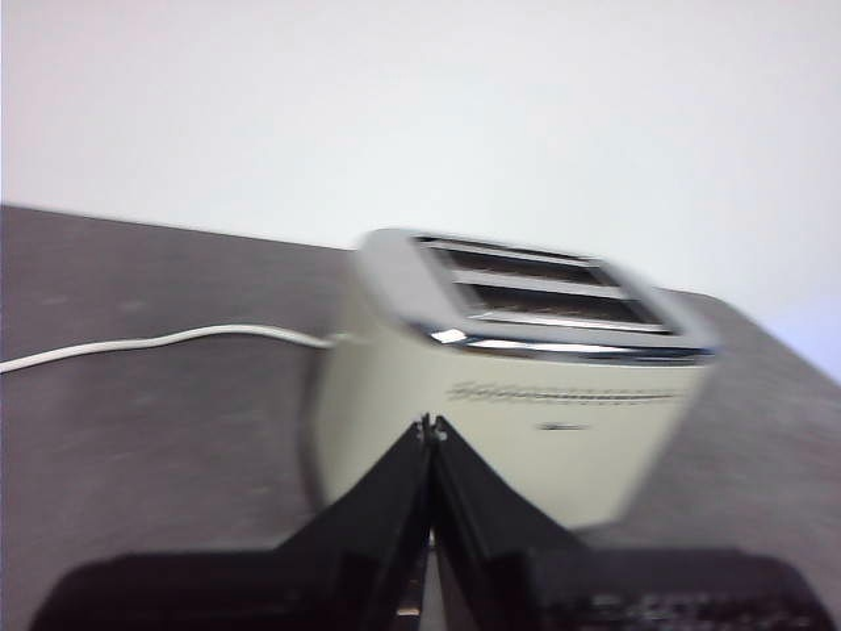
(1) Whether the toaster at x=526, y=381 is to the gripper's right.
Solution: yes
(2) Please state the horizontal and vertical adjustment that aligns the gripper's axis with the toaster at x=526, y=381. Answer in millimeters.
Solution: It's 54 millimetres to the right and 80 millimetres down.
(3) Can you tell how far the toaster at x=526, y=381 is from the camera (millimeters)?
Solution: That's 335 millimetres.
